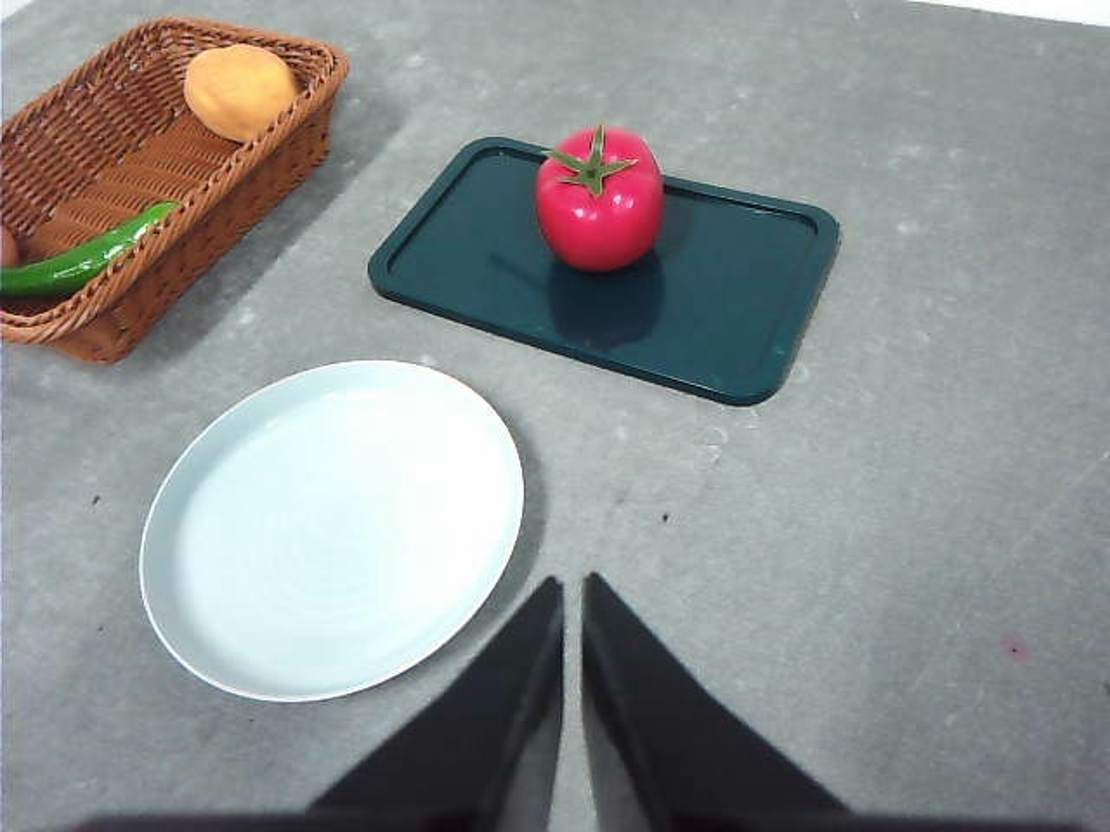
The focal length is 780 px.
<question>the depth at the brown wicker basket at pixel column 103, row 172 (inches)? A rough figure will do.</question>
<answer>approx. 23 inches</answer>
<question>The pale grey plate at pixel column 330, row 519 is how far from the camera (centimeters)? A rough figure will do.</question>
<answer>approx. 39 centimeters</answer>
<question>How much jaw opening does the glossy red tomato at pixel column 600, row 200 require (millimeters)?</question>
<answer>approx. 74 millimeters</answer>
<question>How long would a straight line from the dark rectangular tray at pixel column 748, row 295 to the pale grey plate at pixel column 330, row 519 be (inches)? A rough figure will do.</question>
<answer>approx. 11 inches</answer>
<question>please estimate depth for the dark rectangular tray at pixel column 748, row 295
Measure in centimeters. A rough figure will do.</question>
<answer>approx. 46 centimeters</answer>
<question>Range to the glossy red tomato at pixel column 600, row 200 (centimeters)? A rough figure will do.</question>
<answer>approx. 44 centimeters</answer>
